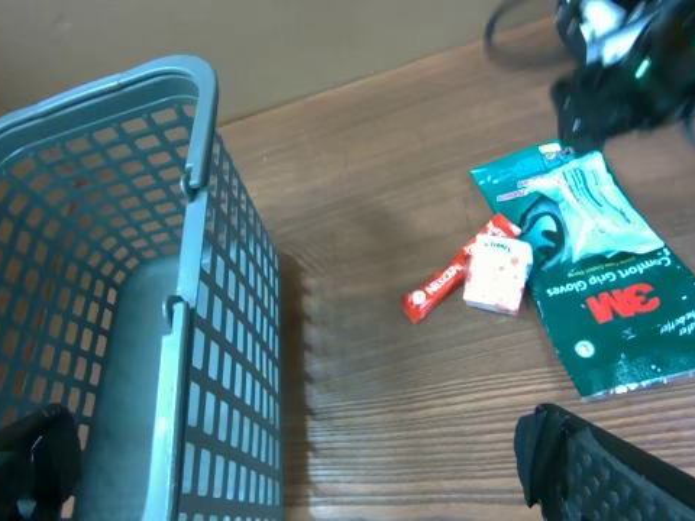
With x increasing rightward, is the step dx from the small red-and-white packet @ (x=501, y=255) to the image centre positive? No
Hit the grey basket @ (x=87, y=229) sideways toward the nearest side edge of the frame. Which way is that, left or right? Left
